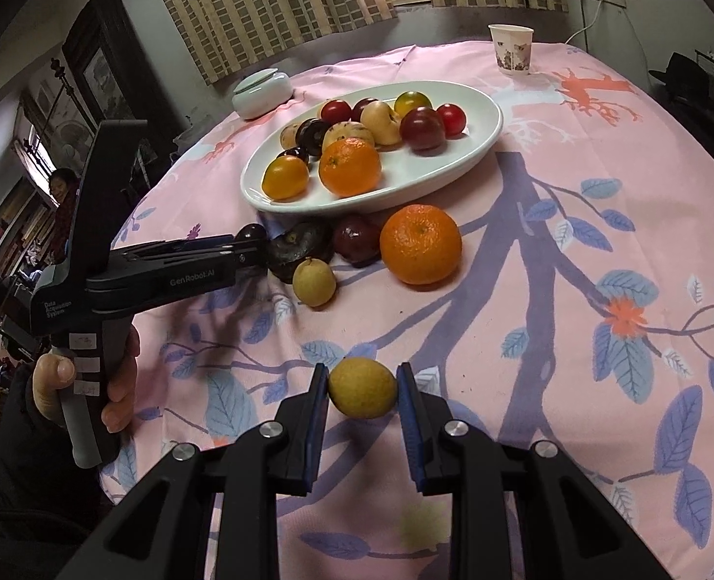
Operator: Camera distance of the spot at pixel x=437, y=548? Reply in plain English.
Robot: From the viewpoint of this photo, the spot at pixel x=437, y=548 is 8.2cm away.
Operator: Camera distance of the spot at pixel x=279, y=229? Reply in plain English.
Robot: From the viewpoint of this photo, the spot at pixel x=279, y=229 is 24.1cm away.
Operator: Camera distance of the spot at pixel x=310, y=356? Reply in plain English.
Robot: From the viewpoint of this photo, the spot at pixel x=310, y=356 is 16.0cm away.
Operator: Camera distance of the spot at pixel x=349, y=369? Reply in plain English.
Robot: From the viewpoint of this photo, the spot at pixel x=349, y=369 is 11.3cm away.
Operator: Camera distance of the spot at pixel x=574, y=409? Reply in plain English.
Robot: From the viewpoint of this photo, the spot at pixel x=574, y=409 is 10.0cm away.
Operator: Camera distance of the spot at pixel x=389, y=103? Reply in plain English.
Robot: From the viewpoint of this photo, the spot at pixel x=389, y=103 is 31.0cm away.
